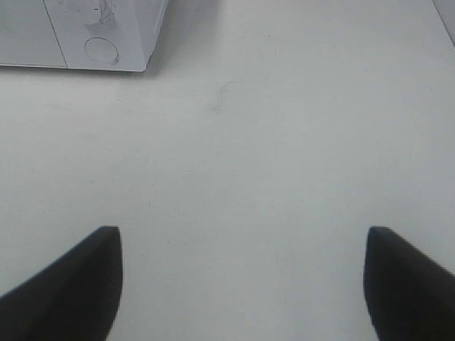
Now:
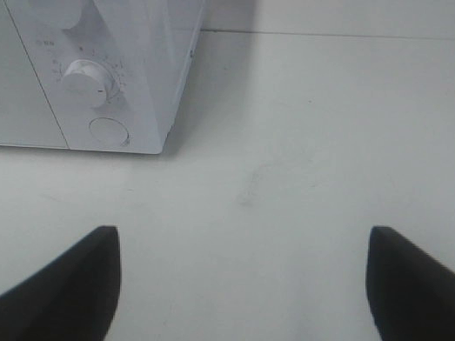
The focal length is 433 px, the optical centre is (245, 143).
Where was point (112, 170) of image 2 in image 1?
[104, 86]
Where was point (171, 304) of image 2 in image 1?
[157, 175]
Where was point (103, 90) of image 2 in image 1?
[98, 8]
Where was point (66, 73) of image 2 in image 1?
out of view
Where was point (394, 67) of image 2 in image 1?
[340, 9]
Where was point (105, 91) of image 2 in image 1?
[100, 10]
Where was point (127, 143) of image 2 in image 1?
[116, 61]
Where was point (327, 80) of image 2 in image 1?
[284, 19]
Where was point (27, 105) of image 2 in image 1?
[33, 27]
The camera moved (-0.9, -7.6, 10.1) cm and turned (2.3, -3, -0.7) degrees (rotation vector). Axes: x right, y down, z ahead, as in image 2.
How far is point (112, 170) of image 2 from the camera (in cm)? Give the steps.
In image 1: (104, 86)
Lens distortion: small
With the camera's turn undone = (104, 86) rotated by (-2.3, 3, 0.7) degrees = (130, 103)
Shift in y = 103 - 170 = -67 px
Pixels from centre = 103 - 143 = -40 px
Depth = (focal length · move down - pixels from centre · move ahead) / shift = (433 · (-7.6) - (-40) · 10.1) / (-67) = (-3290.8 - (-404)) / (-67) = -2886.8 / (-67) = 43.1 cm
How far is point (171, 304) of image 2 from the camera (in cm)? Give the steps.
In image 1: (157, 175)
Lens distortion: small
With the camera's turn undone = (157, 175) rotated by (-2.3, 3, 0.7) degrees = (180, 191)
Shift in y = 191 - 304 = -113 px
Pixels from centre = 191 - 143 = 48 px
Depth = (focal length · move down - pixels from centre · move ahead) / shift = (433 · (-7.6) - 48 · 10.1) / (-113) = (-3290.8 - 484.8) / (-113) = -3775.6 / (-113) = 33.4 cm
